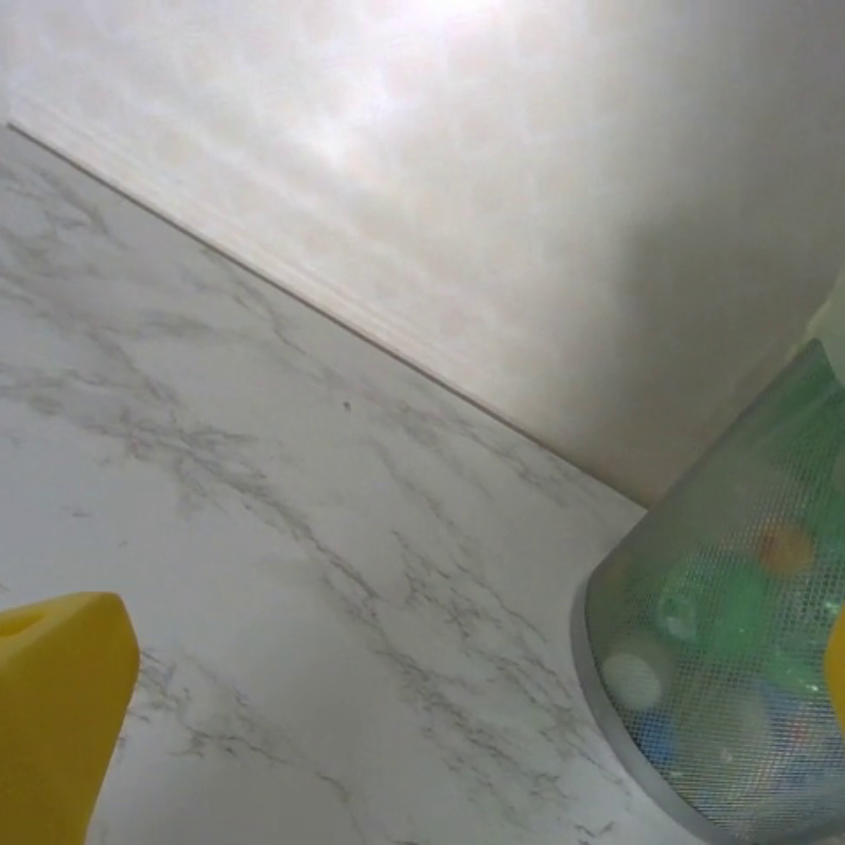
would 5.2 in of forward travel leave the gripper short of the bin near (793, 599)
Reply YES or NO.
YES.
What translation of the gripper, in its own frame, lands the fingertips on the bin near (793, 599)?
5.9 in to the right, 6.6 in down and 7.1 in forward.
